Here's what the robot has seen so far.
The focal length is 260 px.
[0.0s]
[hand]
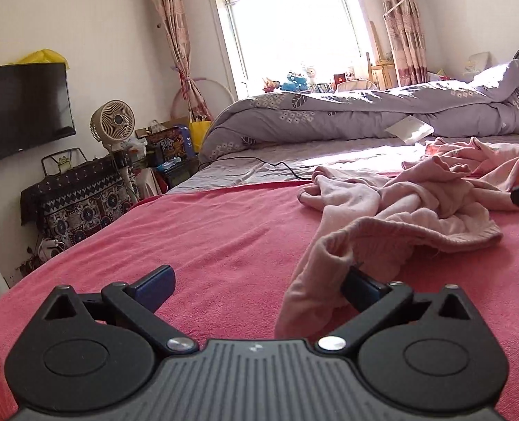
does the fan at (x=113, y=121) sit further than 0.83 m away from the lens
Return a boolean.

True

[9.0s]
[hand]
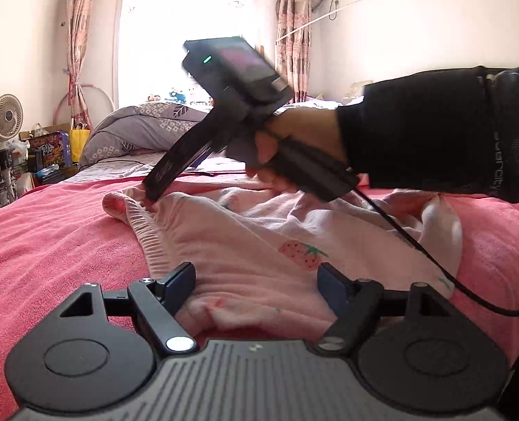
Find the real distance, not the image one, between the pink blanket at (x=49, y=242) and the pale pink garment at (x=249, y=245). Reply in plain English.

The actual distance between the pink blanket at (x=49, y=242) and the pale pink garment at (x=249, y=245) is close to 0.212 m.

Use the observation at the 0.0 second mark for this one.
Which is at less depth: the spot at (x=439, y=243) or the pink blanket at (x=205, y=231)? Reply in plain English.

Between the spot at (x=439, y=243) and the pink blanket at (x=205, y=231), the one that comes first in depth is the spot at (x=439, y=243).

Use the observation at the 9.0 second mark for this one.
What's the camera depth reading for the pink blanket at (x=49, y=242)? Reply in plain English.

Seen from the camera, the pink blanket at (x=49, y=242) lies at a depth of 0.198 m.

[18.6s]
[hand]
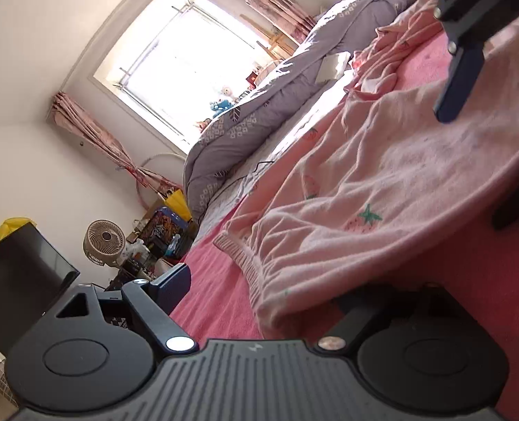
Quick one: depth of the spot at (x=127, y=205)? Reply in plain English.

The distance between the lens and the spot at (x=127, y=205) is 2.443 m.

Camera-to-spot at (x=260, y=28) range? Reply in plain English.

The spot at (x=260, y=28) lies at roughly 2.117 m from the camera.

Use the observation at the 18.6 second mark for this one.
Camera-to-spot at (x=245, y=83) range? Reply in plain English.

From the lens, the spot at (x=245, y=83) is about 2.873 m away.

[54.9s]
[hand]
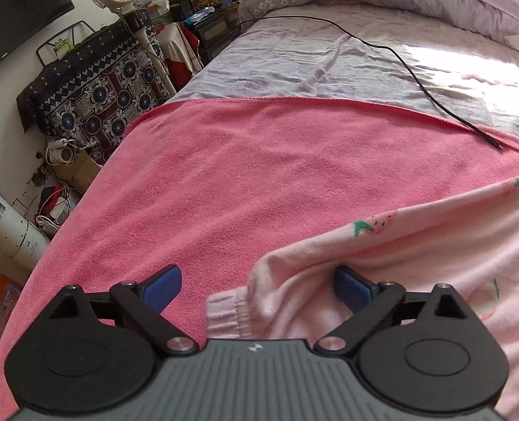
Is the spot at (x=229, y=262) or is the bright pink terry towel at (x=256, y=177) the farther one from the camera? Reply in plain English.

Between the spot at (x=229, y=262) and the bright pink terry towel at (x=256, y=177), the more distant from the lens is the bright pink terry towel at (x=256, y=177).

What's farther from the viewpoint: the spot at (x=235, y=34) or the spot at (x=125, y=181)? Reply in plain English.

In this photo, of the spot at (x=235, y=34) and the spot at (x=125, y=181), the more distant one is the spot at (x=235, y=34).

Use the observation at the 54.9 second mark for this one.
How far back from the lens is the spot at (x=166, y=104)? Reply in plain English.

The spot at (x=166, y=104) appears at a camera distance of 0.301 m.

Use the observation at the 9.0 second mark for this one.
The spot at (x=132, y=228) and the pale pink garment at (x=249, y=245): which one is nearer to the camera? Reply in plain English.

Depth-wise, of the spot at (x=132, y=228) and the pale pink garment at (x=249, y=245), the nearer is the pale pink garment at (x=249, y=245).

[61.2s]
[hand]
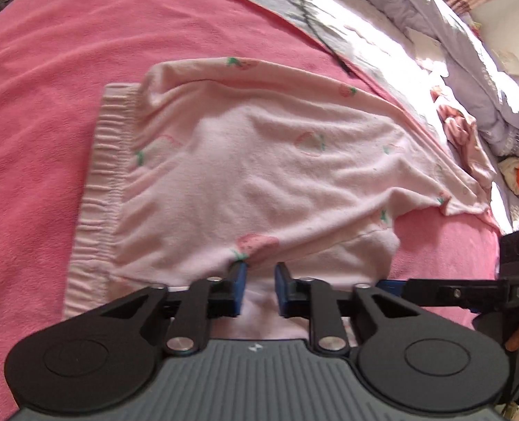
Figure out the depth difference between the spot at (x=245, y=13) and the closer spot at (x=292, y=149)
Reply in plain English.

The difference in camera distance, the spot at (x=245, y=13) minus the spot at (x=292, y=149), is 0.045 m.

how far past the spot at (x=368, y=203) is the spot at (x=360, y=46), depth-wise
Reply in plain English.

The difference in camera distance, the spot at (x=360, y=46) minus the spot at (x=368, y=203), is 0.156 m.

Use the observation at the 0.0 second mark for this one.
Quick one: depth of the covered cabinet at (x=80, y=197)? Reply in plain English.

The range from the camera to the covered cabinet at (x=80, y=197) is 1.146 m.

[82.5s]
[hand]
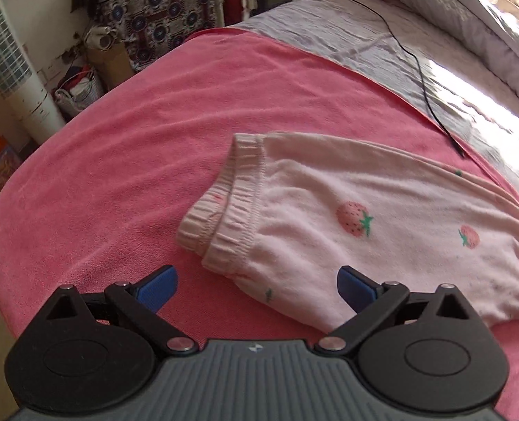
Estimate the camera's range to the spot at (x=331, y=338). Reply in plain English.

From the lens, the spot at (x=331, y=338) is about 0.061 m away.

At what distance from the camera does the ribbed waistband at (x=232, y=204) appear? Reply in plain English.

The estimated depth of the ribbed waistband at (x=232, y=204) from the camera is 0.169 m.

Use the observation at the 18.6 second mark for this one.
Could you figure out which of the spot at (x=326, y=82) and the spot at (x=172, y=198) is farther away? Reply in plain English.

Of the spot at (x=326, y=82) and the spot at (x=172, y=198), the one with the larger depth is the spot at (x=172, y=198).

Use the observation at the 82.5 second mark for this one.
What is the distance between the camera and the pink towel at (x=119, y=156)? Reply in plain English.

From the look of it, the pink towel at (x=119, y=156) is 0.232 m from the camera.

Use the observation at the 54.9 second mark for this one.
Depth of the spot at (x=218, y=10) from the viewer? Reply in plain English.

Seen from the camera, the spot at (x=218, y=10) lies at a depth of 1.307 m.

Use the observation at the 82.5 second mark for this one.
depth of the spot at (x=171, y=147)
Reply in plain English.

From the lens, the spot at (x=171, y=147) is about 0.229 m away.

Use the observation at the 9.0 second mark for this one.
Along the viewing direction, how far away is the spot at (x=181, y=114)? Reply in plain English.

The spot at (x=181, y=114) lies at roughly 1.016 m from the camera.

